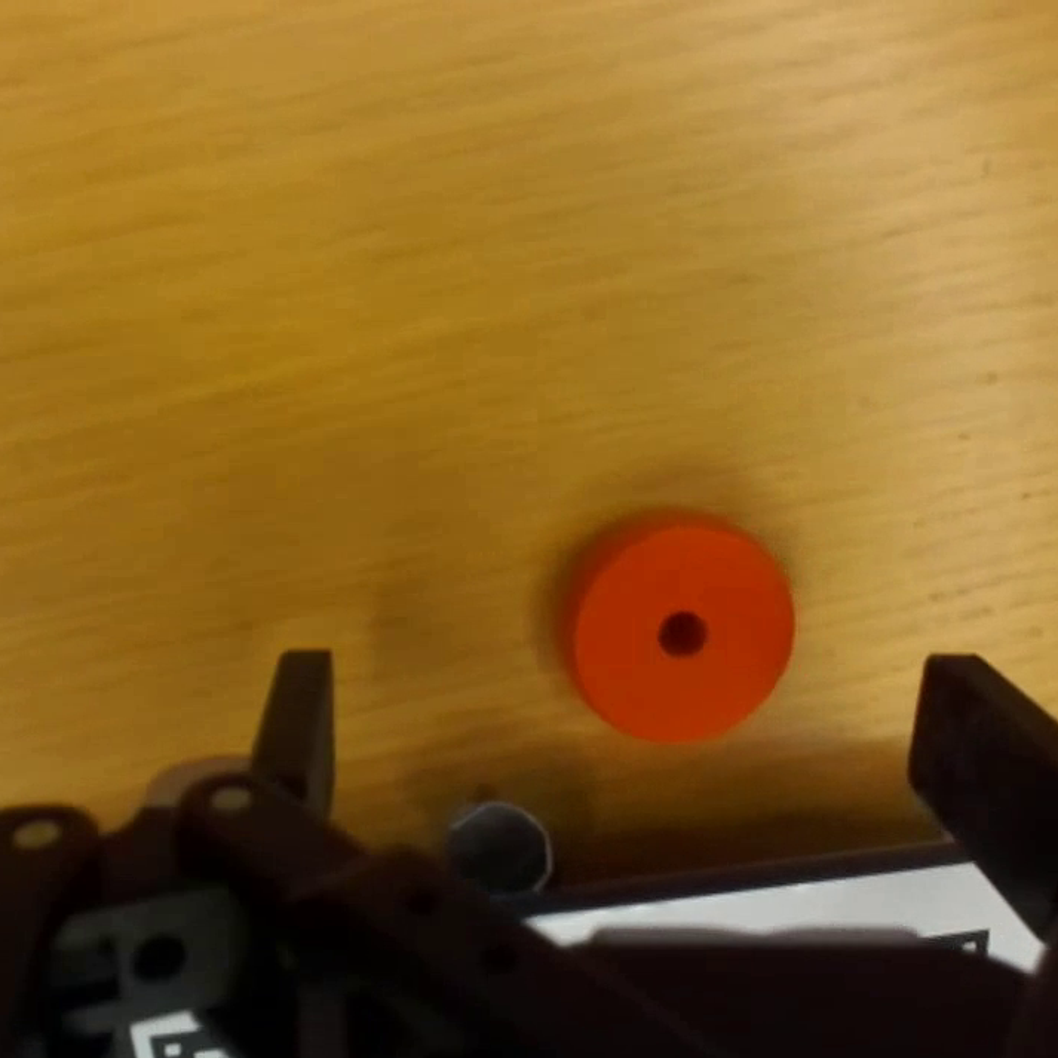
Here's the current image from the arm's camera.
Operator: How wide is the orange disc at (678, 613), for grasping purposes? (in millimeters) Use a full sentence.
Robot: For the orange disc at (678, 613), the width is 37 mm.
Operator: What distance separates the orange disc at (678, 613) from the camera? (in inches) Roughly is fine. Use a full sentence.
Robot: The estimated depth of the orange disc at (678, 613) from the camera is 7 in.
